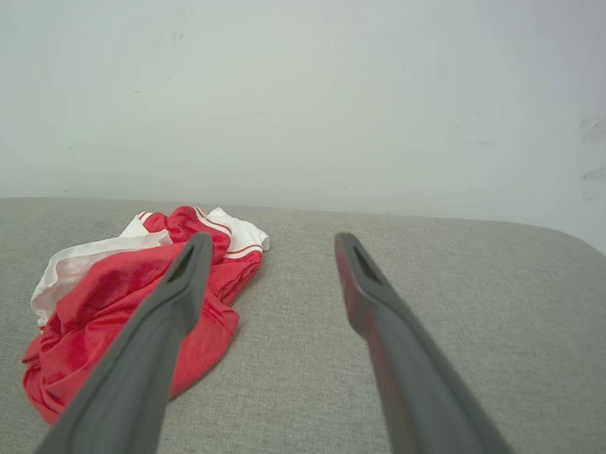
Looking at this photo, what's the depth of point (x=86, y=18)? (in inches) Tell me briefly.

In this image, the depth of point (x=86, y=18) is roughly 19.8 inches.

23 inches: is the garment near (x=117, y=297) farther than that from the camera? Yes or no?

No.

Please compare point (x=282, y=385) and point (x=449, y=78) and say which is nearer to the camera. Tell me briefly.

Comparing point (x=282, y=385) with point (x=449, y=78), the nearer to the camera is point (x=282, y=385).

